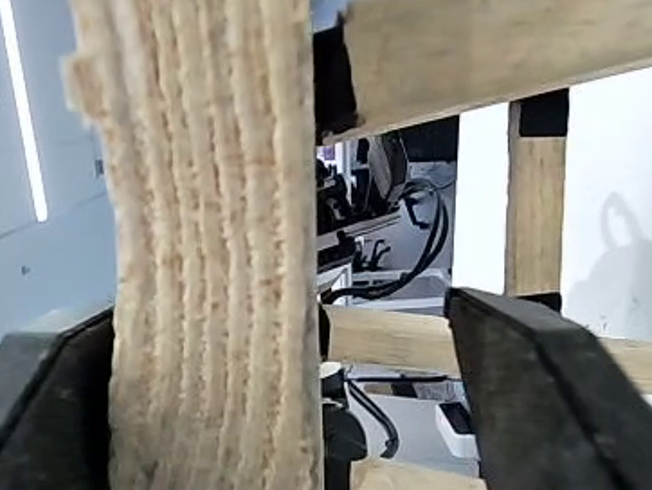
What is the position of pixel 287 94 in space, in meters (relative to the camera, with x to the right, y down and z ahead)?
(-0.005, -0.019, 0.071)

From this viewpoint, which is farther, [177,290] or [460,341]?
[460,341]

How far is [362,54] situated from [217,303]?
1.83 inches

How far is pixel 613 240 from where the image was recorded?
15.21 inches

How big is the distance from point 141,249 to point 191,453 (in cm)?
2.8

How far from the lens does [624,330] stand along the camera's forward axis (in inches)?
14.84

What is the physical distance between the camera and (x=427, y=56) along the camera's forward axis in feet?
0.29

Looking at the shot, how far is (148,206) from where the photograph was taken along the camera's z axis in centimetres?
7.2

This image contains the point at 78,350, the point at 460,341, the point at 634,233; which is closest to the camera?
the point at 78,350

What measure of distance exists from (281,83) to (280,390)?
0.131 feet

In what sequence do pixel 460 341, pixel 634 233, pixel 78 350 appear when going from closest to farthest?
1. pixel 78 350
2. pixel 460 341
3. pixel 634 233

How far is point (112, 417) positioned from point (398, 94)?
2.54 inches

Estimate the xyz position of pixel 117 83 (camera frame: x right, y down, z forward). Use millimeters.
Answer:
(-27, -21, 72)

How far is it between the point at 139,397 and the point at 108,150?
1.32 inches

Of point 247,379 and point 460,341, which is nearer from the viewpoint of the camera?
point 247,379

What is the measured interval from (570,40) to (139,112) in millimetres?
63

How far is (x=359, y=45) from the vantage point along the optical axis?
0.09m

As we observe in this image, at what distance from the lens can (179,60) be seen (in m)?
0.07

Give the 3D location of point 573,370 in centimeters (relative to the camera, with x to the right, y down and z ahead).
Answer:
(3.1, 1.6, 6.9)

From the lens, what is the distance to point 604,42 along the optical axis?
3.31 inches

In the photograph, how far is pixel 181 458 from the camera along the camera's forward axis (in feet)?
0.24

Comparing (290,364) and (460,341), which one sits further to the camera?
(460,341)

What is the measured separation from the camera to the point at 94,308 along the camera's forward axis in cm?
8.0
